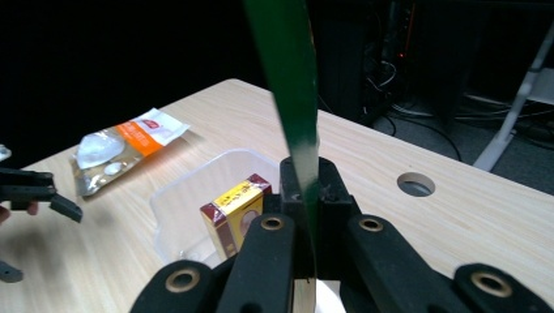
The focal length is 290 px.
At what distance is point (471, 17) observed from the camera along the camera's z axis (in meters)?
1.179

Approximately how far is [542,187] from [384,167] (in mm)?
1386

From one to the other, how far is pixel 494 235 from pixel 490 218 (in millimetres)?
26

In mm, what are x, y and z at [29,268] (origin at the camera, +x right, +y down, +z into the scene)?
(-310, 140, 354)

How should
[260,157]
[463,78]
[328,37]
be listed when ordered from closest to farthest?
[260,157] < [463,78] < [328,37]

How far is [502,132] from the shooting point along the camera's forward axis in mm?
1507

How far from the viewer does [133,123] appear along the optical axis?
555 millimetres

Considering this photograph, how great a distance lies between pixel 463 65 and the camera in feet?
4.130

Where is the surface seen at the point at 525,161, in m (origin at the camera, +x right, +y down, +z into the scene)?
(1.280, 0.024, 1.449)

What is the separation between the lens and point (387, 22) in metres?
1.645

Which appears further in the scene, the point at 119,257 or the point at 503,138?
the point at 503,138

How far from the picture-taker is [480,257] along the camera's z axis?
1.005ft

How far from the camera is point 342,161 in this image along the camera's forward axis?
0.456 metres

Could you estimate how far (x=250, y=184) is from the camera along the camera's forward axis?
24.6 cm

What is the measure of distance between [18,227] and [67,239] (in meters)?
0.094

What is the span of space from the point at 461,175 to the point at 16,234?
64.1cm

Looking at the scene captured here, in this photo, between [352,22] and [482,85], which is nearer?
[352,22]

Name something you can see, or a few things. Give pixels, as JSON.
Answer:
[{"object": "pouch", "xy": [292, 98]}]
